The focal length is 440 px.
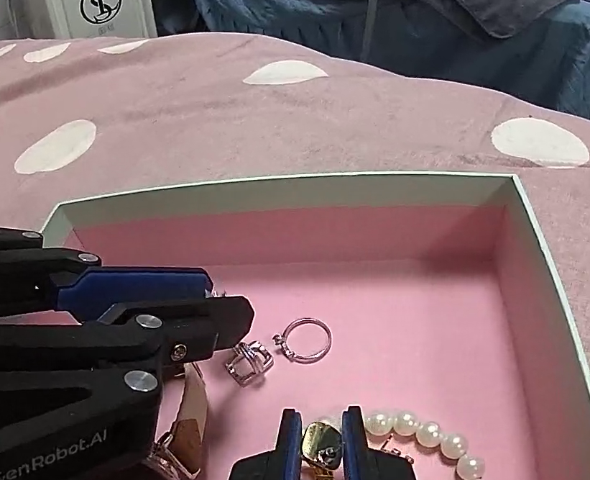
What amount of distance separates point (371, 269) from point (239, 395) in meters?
0.079

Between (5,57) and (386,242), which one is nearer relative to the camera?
(386,242)

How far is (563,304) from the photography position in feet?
0.367

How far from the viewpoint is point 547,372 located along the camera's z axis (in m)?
0.119

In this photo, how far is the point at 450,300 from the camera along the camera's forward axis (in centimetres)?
17.6

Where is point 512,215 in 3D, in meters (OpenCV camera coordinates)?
(0.083, -0.012, 0.157)

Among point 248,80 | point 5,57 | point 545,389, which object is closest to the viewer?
point 545,389

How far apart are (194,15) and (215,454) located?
5.489 feet

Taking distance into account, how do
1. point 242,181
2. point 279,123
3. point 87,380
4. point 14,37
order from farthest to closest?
1. point 14,37
2. point 279,123
3. point 242,181
4. point 87,380

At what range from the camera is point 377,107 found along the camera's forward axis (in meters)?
0.295

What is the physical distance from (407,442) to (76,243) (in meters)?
0.169

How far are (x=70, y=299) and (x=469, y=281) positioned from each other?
15.7 cm

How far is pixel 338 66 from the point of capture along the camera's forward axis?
361mm

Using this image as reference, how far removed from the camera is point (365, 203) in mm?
174

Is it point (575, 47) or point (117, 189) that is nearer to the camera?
point (117, 189)

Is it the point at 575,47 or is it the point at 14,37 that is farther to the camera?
the point at 14,37

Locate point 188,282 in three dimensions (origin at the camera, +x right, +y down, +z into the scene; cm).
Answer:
(-3.8, 1.5, 15.5)

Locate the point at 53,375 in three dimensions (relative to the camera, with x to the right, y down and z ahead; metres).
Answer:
(-0.046, 0.024, 0.072)

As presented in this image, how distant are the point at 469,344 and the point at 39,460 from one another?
0.153m

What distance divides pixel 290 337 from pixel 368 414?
0.045 meters

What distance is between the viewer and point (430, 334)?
0.166m

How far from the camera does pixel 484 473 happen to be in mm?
122

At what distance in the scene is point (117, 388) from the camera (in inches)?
3.00
